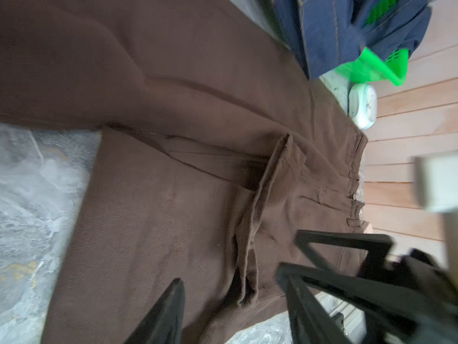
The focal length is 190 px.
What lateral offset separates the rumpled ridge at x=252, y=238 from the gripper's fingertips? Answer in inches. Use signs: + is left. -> -0.8
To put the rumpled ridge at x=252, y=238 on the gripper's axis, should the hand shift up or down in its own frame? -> down
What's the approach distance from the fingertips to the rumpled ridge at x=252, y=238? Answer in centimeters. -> 9.8
